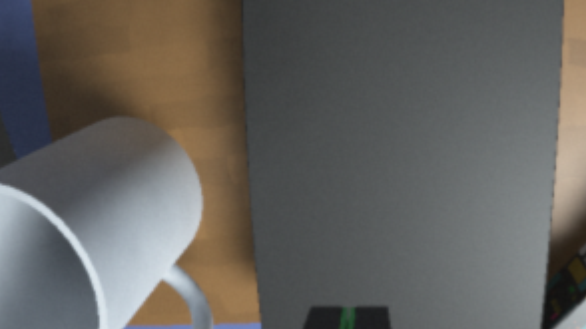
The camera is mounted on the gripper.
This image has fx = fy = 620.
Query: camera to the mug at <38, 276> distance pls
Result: Its depth is about 0.277 meters.
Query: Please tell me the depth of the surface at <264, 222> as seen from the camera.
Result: I'd estimate 0.265 meters.
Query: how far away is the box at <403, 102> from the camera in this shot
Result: I'd say 0.242 meters.
